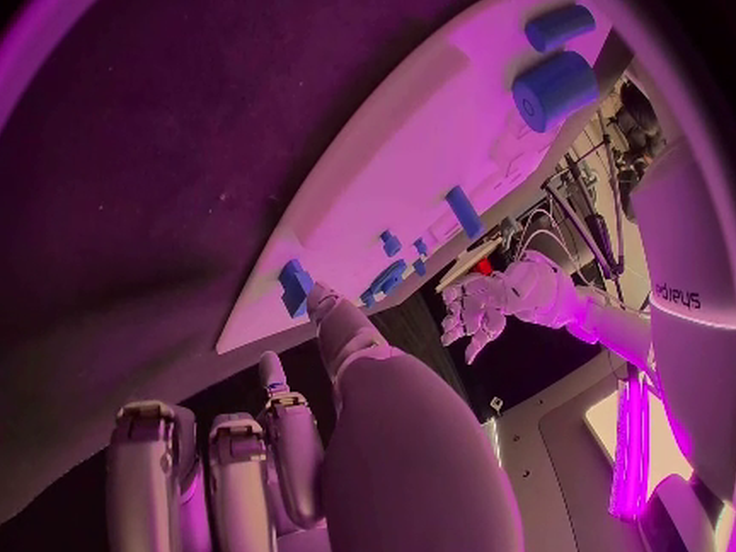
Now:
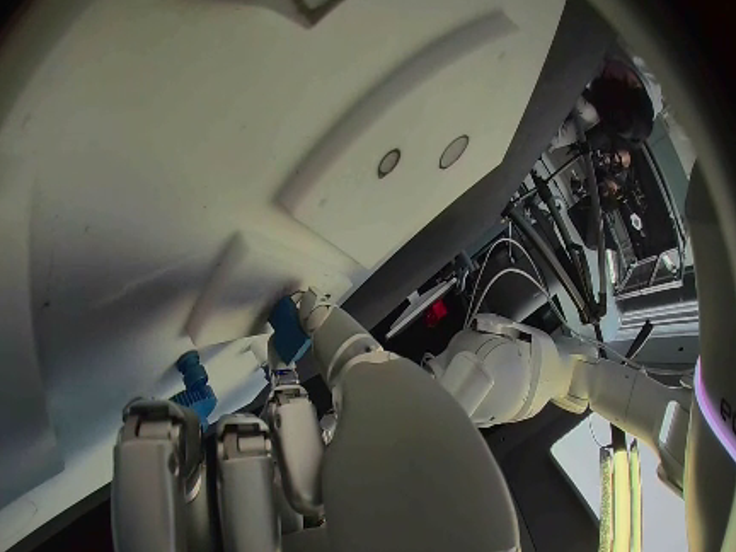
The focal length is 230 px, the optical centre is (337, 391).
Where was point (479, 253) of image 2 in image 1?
[522, 216]
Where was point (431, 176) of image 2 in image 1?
[505, 186]
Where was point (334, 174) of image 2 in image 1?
[485, 191]
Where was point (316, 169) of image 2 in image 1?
[482, 189]
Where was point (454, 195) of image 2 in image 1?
[511, 188]
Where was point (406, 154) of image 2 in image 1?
[501, 183]
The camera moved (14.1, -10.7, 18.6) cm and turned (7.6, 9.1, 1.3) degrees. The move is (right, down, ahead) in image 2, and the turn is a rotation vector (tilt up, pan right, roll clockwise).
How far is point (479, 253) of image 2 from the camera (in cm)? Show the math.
Match in image 1: (522, 216)
Lens distortion: too large to triangulate
Depth ≈ 105.6 cm
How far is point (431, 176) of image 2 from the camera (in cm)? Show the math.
Match in image 1: (505, 186)
Lens distortion: too large to triangulate
Depth ≈ 10.4 cm
